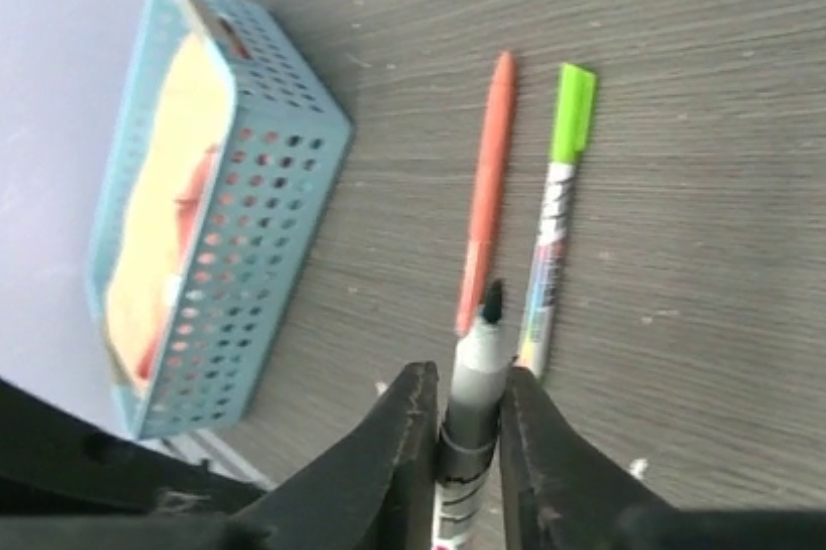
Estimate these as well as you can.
Q1. If a scanner read this picture from top to bottom, which of the green-ended pen at <577, 87> or the orange pen at <488, 194> would get scanned first?
A1. the green-ended pen

Q2. If the items were numbered upward starting from the bottom of the picture, which of the green-ended pen at <577, 87> or the orange pen at <488, 194> gets the larger number?
A2. the green-ended pen

